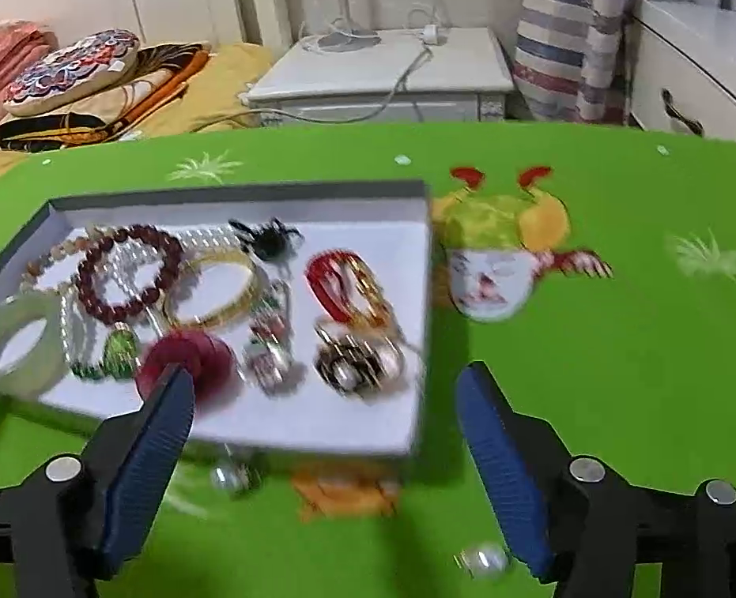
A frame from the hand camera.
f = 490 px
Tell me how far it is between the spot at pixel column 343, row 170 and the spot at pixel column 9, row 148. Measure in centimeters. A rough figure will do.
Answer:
110 centimeters
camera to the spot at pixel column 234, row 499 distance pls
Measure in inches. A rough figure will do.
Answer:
7 inches
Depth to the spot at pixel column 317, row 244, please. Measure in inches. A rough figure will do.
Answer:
11 inches
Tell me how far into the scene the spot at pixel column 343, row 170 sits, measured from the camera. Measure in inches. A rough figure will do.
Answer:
14 inches
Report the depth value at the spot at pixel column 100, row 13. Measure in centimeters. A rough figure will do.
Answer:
112 centimeters
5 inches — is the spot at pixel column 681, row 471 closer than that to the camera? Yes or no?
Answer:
no
